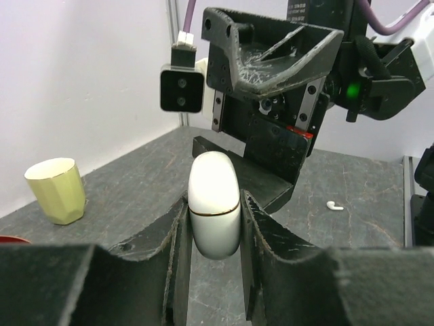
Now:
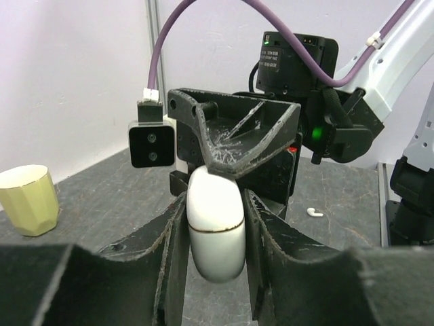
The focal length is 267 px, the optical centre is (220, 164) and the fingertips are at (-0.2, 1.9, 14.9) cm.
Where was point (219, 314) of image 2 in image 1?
[236, 302]
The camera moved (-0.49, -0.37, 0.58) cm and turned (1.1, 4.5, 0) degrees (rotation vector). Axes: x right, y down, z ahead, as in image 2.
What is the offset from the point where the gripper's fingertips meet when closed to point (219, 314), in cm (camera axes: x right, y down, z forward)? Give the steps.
Same point in image 1: (236, 302)
Lens distortion: small
Without the rotation = (236, 302) rotated by (-1.1, -4.5, 0) degrees = (215, 308)
Shift in y = 308 - 314 = -6 px, too small to triangulate
Depth by eye ~ 34.8 cm
Right of the camera ~ -0.2 cm
Down from the camera ~ 19.8 cm
Offset = (right, down, depth) - fingertips = (-0.2, 19.8, 34.8) - (-0.2, 1.9, 14.9) = (0.0, 17.9, 19.9) cm
Is that point where the fingertips would close? no
